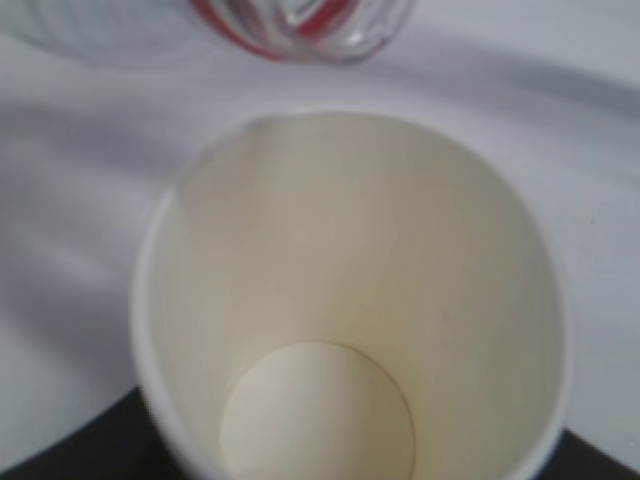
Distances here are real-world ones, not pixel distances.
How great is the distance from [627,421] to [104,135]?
0.303 metres

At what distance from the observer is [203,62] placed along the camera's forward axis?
1.193 ft

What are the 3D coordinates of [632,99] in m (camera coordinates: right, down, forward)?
(0.232, -0.092, 0.369)

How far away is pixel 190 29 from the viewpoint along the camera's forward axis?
39.7cm

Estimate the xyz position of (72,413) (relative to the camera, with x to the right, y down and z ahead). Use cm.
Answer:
(-9.3, 7.1, 18.6)

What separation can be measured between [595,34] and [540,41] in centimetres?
6.0

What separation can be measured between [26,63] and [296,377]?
0.307m

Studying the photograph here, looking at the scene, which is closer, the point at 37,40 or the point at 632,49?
the point at 37,40

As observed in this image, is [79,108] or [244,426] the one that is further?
[79,108]

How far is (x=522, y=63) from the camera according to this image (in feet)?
1.299

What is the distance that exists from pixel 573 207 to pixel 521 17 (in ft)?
0.826

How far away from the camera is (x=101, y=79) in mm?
339

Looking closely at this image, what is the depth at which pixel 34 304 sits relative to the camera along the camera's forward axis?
0.217m

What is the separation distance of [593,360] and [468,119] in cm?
17.9

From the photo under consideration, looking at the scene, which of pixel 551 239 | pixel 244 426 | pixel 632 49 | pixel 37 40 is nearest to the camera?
pixel 244 426

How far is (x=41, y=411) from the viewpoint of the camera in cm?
18.6

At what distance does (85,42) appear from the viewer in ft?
1.216

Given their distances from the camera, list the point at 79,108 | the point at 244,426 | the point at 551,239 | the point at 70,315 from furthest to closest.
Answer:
the point at 79,108 → the point at 551,239 → the point at 70,315 → the point at 244,426

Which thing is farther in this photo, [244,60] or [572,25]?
[572,25]

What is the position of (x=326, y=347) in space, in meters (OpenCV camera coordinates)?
(0.002, 0.047, 0.188)

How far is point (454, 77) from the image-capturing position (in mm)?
374

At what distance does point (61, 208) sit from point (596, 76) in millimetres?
391

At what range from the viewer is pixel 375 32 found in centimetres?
40.8
